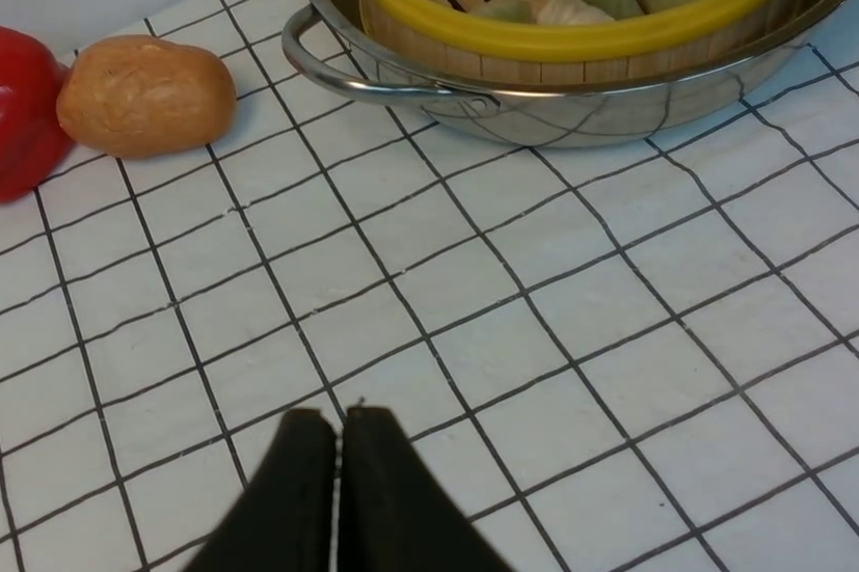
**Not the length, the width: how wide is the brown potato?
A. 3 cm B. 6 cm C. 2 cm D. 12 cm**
B. 6 cm

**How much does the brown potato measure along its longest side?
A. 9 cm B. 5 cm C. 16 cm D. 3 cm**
A. 9 cm

